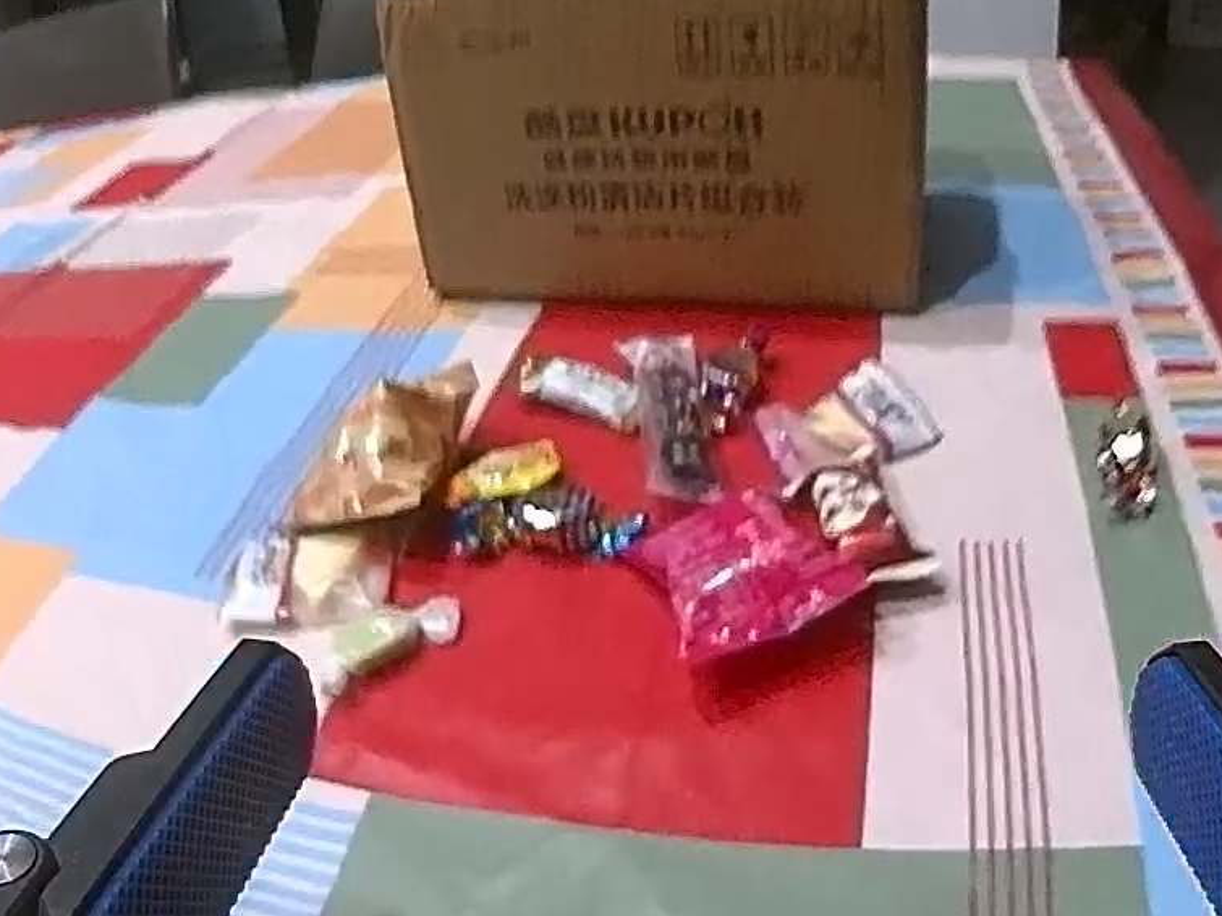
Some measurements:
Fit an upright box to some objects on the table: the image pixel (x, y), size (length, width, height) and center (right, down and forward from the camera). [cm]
pink snack packet: [737, 576], [5.3, 5.0, 2.8], [3.9, 3.8, 28.7] cm

